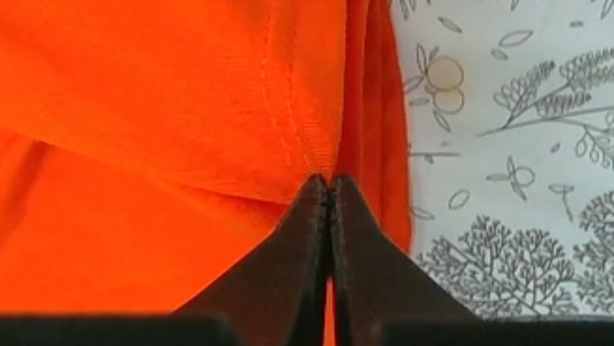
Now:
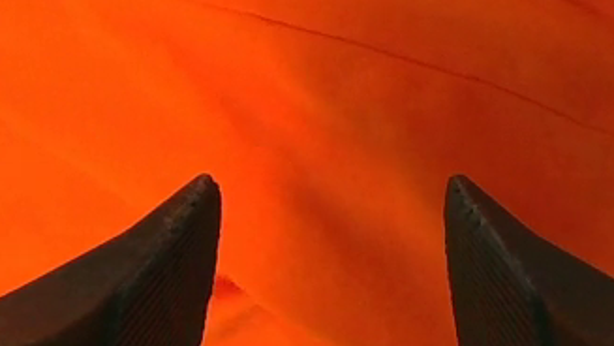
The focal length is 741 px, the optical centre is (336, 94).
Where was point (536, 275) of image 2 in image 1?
on the gripper
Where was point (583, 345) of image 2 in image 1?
on the gripper
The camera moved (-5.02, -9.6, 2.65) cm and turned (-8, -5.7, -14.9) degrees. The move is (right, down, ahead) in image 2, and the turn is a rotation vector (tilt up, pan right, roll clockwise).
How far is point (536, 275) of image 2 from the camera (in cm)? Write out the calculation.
Match in image 1: it moves with the camera, so can't triangulate
Estimated depth: about 9.2 cm
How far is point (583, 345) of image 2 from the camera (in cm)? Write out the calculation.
Match in image 1: it moves with the camera, so can't triangulate
Estimated depth: about 6.7 cm
